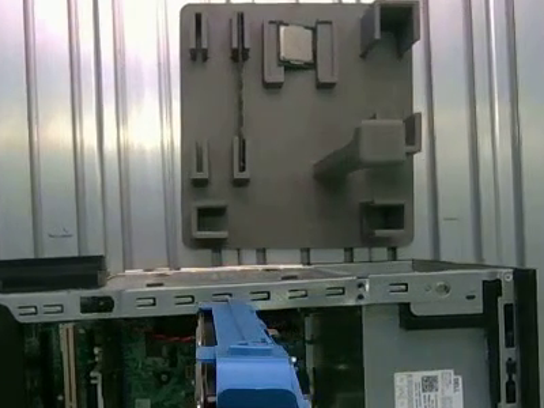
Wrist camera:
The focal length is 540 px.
Depth reading at the grey metal box at [429, 344]?
[A] 0.075m
[B] 0.339m
[C] 0.160m
[D] 0.720m
=> B
How far are the grey fixture plate at [301, 182] and the ribbed table at [49, 113] from each other?
[A] 0.894m
[B] 0.234m
[C] 0.457m
=> B
What's the distance to pixel [45, 286] from the camera position?
[A] 0.309m
[B] 0.553m
=> A
How far is pixel [399, 180] from me, looking through this camera?
[A] 0.503m
[B] 1.035m
=> A
What is the direct line distance between pixel [522, 377] and the grey metal box at [429, 344]?
[A] 0.027m
[B] 0.057m
=> B
Less than 0.9m from the camera: is that where the grey fixture plate at [301, 182] is?
[A] Yes
[B] No
=> A
